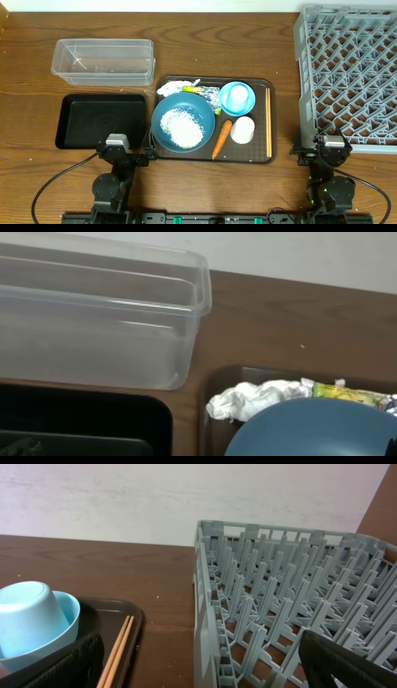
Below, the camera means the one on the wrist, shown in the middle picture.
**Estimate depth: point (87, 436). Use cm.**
About 29.9 centimetres from the camera.

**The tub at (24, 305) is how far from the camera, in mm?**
Its depth is about 296 millimetres.

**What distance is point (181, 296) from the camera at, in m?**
Point (181, 296) sits about 0.414 metres away.

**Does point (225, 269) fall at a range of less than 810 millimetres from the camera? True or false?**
true

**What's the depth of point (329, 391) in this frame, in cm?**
The depth is 33.2 centimetres.

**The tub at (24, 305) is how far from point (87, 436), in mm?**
~118 millimetres

